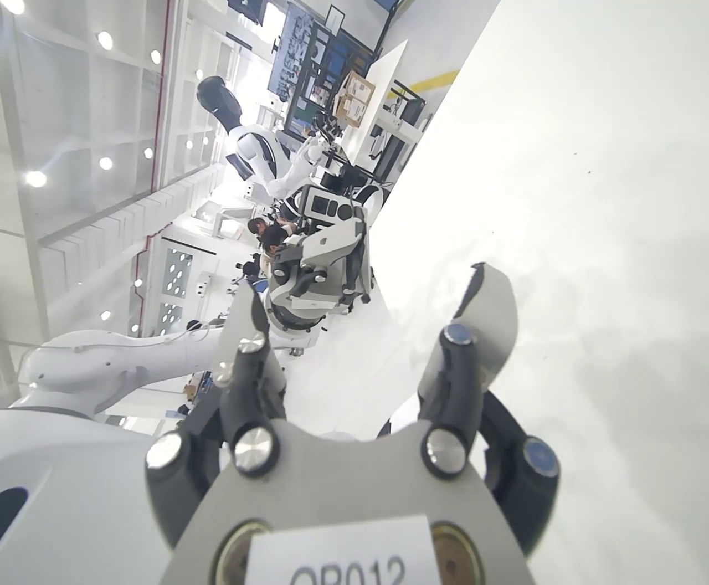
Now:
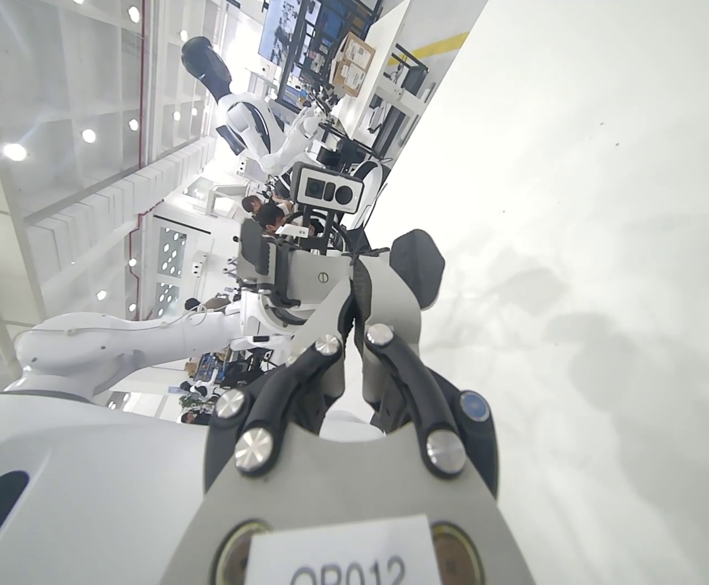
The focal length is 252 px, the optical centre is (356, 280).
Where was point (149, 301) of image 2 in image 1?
[152, 321]
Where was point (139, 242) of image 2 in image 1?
[146, 263]
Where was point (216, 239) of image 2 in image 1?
[221, 259]
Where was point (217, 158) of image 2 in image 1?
[225, 183]
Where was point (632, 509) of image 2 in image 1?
[627, 521]
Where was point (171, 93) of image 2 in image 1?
[185, 124]
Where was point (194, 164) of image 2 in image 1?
[203, 188]
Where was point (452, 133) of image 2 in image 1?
[445, 160]
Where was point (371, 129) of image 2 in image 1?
[372, 156]
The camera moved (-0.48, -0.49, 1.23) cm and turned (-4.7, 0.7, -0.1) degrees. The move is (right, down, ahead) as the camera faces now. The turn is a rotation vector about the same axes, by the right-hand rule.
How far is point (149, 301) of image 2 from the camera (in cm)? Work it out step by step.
In image 1: (152, 321)
Lens distortion: small
Without the rotation = (152, 321) rotated by (4.7, -0.7, 0.1) degrees = (149, 300)
Shift in y = 300 - 301 = -1 px, too small to triangulate
Depth by eye: about 502.5 cm
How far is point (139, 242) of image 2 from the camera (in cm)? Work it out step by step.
In image 1: (146, 263)
Lens distortion: small
Without the rotation = (146, 263) rotated by (4.7, -0.7, 0.1) degrees = (139, 241)
Shift in y = 241 - 242 = -1 px, too small to triangulate
Depth by eye: about 465.9 cm
